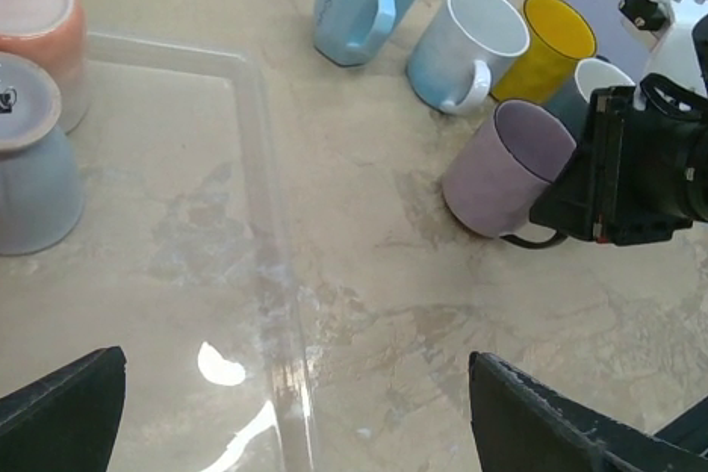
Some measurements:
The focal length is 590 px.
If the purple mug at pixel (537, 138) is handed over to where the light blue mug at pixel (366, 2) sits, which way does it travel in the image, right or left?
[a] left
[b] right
a
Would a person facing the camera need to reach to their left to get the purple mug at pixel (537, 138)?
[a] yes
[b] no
a
